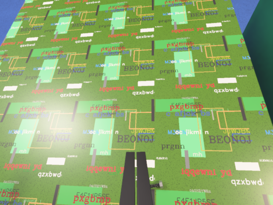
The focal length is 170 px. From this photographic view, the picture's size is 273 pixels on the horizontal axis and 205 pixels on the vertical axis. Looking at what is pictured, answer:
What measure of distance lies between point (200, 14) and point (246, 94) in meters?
0.310

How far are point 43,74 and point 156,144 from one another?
0.407 metres

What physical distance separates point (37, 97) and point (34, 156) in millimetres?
171

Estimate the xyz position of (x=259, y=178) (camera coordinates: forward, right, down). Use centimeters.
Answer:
(33.5, 23.9, 14.8)

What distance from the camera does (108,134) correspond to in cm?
41.7

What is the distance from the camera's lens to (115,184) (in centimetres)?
36.4

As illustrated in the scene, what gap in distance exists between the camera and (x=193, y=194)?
33.7 centimetres

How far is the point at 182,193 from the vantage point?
340 millimetres

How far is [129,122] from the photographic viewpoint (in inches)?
16.68

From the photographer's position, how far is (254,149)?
35.9 centimetres

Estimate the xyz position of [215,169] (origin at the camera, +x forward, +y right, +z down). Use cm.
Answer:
(35.2, 16.2, 13.7)

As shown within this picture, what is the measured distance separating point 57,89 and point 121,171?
0.302 m

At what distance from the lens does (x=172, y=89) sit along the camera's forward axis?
1.476 feet

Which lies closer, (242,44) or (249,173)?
(249,173)

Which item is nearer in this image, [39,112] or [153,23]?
[39,112]

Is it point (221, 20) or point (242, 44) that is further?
point (221, 20)

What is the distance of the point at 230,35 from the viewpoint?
50.7cm
